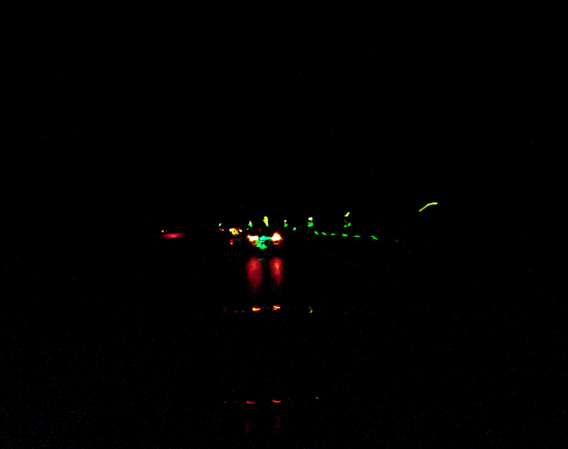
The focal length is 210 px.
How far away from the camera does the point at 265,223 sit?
39291 mm

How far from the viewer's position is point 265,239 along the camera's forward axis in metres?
11.1

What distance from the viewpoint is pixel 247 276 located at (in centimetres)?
705

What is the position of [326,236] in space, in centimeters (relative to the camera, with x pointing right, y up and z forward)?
(355, -117, 1978)

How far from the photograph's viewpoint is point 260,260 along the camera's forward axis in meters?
10.7

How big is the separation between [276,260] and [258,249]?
113 centimetres

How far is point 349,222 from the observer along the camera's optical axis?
666 inches

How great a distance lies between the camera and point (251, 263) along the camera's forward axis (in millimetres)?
9544

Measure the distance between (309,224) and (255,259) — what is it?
14625 millimetres

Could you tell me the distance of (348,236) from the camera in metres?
16.2

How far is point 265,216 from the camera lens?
39.3 metres

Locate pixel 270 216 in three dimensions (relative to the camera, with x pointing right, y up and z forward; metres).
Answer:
(-3.19, 1.28, 39.34)

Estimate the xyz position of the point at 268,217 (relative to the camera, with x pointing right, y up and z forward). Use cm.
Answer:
(-365, 103, 3936)

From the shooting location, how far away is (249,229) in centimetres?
4604

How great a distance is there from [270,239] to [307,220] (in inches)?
552
